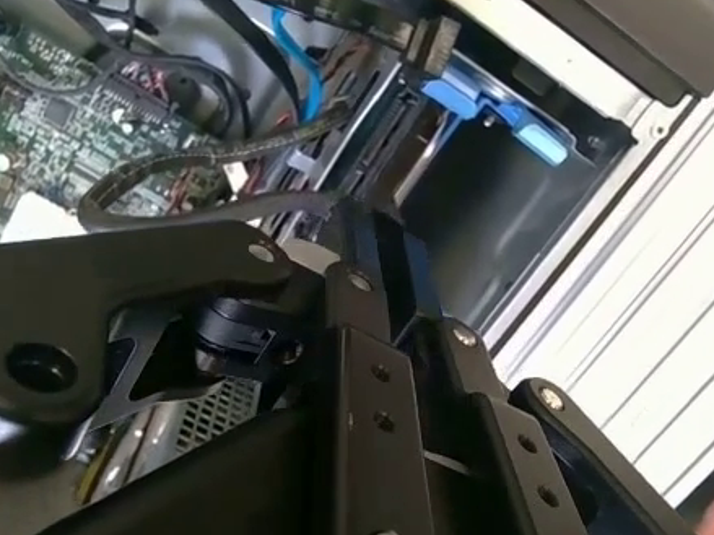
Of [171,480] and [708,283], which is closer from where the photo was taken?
[171,480]

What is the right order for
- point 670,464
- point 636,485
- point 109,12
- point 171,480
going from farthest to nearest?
point 670,464
point 109,12
point 636,485
point 171,480

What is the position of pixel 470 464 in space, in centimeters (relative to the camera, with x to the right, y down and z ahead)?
(1.7, 2.9, 9.3)

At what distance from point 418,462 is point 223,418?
0.680ft

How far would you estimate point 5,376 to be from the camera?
0.217 feet

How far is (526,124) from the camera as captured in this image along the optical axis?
18.7 cm

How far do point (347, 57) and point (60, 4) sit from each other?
160 millimetres

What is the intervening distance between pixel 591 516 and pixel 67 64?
0.300 m

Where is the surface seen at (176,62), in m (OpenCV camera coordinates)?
(-0.084, -0.095, 0.298)

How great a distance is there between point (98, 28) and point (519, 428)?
285 millimetres

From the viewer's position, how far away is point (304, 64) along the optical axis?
21.6cm

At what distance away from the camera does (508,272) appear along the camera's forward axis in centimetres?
21.3

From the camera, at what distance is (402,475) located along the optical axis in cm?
7.7

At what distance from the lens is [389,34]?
0.154 metres

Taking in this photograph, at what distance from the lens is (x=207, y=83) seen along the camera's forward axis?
30.6cm

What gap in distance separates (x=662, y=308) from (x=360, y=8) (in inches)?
12.37

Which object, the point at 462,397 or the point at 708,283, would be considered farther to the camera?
the point at 708,283

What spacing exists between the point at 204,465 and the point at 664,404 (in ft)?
1.335

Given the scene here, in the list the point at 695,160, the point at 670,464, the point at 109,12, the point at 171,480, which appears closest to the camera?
the point at 171,480

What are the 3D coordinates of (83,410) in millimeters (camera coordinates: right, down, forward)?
(-29, 15, 68)

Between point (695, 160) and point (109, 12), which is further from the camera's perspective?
point (695, 160)

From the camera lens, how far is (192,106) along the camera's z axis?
31.8 centimetres

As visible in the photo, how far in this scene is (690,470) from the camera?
43.7cm
